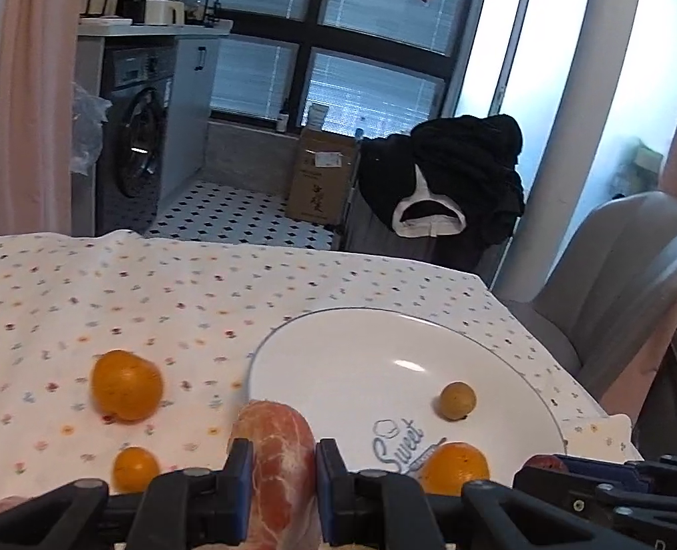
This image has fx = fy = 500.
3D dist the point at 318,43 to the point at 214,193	103.0cm
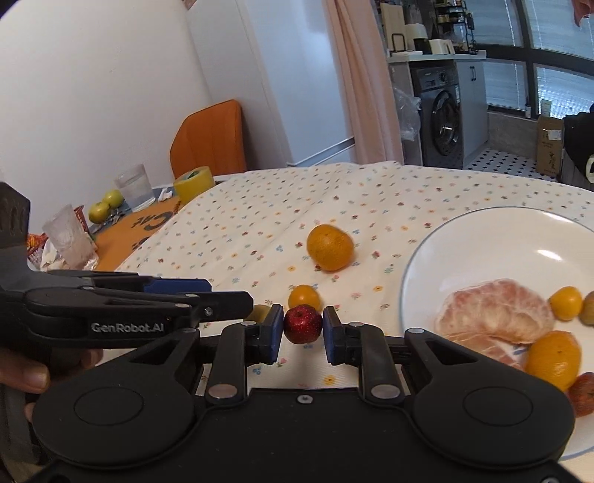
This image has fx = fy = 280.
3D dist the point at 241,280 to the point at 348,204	16.9cm
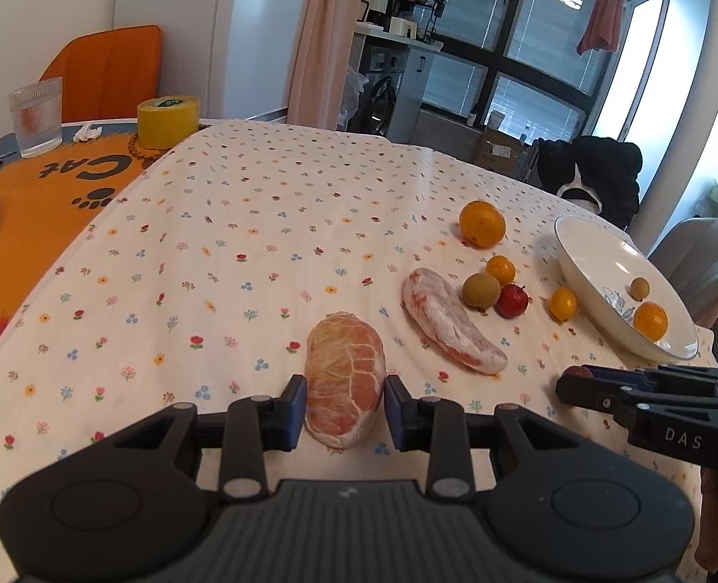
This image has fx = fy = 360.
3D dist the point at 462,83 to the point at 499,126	45.2cm
